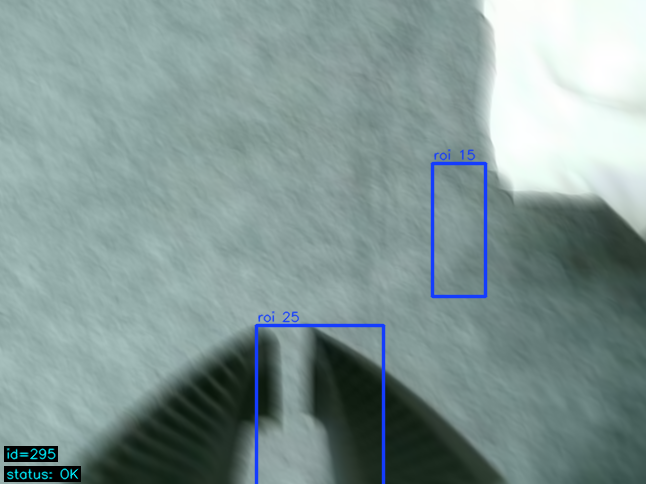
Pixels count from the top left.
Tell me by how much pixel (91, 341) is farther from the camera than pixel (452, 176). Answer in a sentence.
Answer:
Pixel (91, 341) is farther by 5.4 centimeters.
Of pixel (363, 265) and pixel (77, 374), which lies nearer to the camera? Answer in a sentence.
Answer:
Pixel (363, 265) is in front.
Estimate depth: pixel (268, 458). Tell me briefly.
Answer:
Estimated at 25.5 centimeters.
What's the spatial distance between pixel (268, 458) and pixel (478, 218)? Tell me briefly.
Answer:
Roughly 13.9 centimeters.
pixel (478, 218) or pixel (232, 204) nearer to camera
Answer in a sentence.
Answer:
The nearer one is pixel (478, 218).
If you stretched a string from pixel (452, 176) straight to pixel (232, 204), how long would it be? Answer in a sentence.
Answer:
It comes to 10.7 centimeters.
